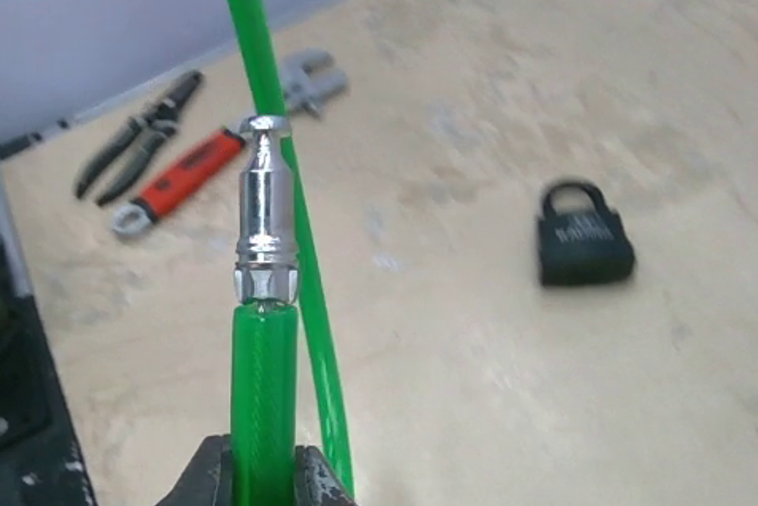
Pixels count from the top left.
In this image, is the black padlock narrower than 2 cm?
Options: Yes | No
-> No
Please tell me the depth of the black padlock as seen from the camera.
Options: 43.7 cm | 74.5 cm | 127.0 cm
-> 43.7 cm
